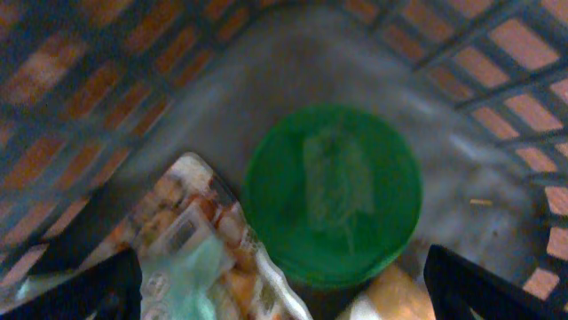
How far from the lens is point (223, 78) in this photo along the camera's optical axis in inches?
7.05

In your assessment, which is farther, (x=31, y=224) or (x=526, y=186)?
(x=526, y=186)

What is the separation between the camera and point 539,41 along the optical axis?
0.379ft

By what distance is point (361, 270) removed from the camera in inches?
4.12

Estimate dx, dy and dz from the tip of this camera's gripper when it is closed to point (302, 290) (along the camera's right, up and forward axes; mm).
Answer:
(11, -46, 82)

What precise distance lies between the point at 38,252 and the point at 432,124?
9.67 inches

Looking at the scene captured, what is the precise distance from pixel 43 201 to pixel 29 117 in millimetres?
54

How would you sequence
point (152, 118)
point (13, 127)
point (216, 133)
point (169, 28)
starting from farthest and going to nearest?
point (216, 133)
point (152, 118)
point (169, 28)
point (13, 127)

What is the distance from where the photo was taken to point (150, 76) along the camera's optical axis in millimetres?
136

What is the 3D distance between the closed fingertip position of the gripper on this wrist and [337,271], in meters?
0.02

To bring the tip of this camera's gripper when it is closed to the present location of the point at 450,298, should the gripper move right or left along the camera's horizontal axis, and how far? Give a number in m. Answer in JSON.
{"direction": "right", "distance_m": 0.048}

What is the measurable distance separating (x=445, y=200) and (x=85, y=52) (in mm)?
207

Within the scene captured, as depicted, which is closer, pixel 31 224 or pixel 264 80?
pixel 31 224

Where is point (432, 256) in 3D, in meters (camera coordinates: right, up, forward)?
(0.047, -0.030, 0.091)

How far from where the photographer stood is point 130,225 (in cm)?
18.1

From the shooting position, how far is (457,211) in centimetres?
18.9

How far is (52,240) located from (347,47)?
209 mm

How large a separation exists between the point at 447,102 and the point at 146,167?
19.1 cm

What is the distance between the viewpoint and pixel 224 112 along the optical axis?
7.20 inches

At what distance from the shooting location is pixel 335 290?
0.586 feet

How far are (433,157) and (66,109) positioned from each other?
0.20m

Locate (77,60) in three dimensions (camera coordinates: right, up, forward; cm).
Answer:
(-7.2, 3.5, 9.9)

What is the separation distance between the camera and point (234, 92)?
0.18m

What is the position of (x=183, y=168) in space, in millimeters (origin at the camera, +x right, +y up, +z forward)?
(-64, -5, 180)

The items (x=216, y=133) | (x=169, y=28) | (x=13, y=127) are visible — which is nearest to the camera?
(x=13, y=127)

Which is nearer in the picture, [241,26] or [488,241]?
[241,26]

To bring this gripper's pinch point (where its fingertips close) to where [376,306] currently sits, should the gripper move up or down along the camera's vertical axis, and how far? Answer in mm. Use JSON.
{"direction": "down", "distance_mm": 45}
